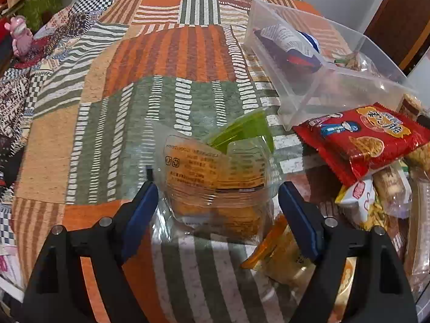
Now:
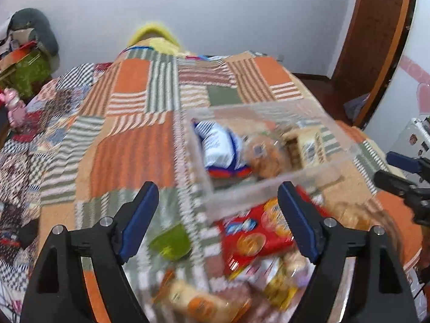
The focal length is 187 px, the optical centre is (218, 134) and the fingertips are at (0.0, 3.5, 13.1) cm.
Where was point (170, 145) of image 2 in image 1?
[221, 42]
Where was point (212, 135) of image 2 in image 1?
[285, 29]
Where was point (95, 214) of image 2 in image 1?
[109, 113]
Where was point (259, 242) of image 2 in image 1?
[377, 141]
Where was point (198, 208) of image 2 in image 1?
[267, 110]
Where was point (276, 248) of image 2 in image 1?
[399, 151]
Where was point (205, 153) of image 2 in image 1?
[279, 45]
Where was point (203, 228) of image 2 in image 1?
[278, 135]
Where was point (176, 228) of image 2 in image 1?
[257, 116]
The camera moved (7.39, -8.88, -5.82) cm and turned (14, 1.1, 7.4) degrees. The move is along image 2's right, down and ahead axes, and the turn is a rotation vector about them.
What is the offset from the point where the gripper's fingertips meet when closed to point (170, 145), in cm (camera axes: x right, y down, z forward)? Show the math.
Same point in image 1: (221, 42)
Lens distortion: too large to triangulate
Estimated depth ~ 33.4 cm
Right of the camera ~ -8.9 cm
Down from the camera ~ 1.9 cm
Offset = (right, down, depth) - fingertips = (-8.9, 1.9, 33.4) - (0.0, 3.5, 13.1) = (-8.9, -1.6, 20.3) cm
Would closing now pinch that exact spot? no
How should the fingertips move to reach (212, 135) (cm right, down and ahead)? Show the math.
Same point in image 1: (285, 29)
Lens distortion: too large to triangulate
Estimated depth ~ 26.7 cm
Right of the camera = (x - centre x) * depth / focal length = (212 - 218) * 26.7 / 187 = -0.9 cm
Down from the camera = (y - centre y) * depth / focal length = (135 - 134) * 26.7 / 187 = 0.1 cm
Offset = (right, down, depth) - fingertips = (-0.9, 0.1, 26.7) - (0.0, 3.5, 13.1) = (-0.9, -3.4, 13.6) cm
Would closing now pinch that exact spot? no
